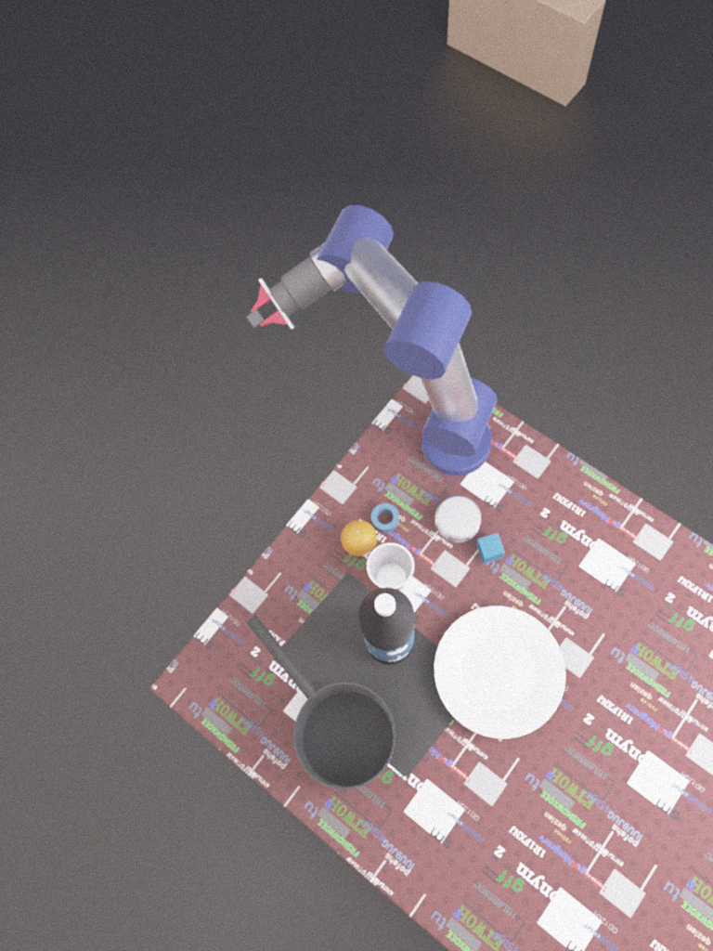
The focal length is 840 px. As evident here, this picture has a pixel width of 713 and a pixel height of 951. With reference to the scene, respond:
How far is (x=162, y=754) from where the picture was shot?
2.247 m

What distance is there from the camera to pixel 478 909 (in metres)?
1.375

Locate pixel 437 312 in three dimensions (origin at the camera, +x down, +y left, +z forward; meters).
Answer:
(-0.245, -0.122, 1.268)

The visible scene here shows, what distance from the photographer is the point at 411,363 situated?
131.0cm

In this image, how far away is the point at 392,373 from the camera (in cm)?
261.2

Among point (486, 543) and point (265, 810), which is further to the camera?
point (265, 810)

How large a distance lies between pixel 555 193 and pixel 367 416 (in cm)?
102.3

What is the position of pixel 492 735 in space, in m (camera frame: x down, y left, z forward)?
(0.446, -0.234, 1.446)

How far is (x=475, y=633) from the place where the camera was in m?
1.525

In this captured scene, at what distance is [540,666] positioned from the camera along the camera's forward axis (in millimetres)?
1499

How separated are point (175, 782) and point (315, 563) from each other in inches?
38.48

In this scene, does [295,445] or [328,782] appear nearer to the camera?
[328,782]

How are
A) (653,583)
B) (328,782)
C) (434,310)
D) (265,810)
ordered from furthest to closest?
(265,810), (653,583), (328,782), (434,310)

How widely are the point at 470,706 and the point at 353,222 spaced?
2.847 ft

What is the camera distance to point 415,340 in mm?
1253

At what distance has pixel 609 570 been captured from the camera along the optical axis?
5.121 ft

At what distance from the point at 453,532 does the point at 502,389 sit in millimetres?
1100
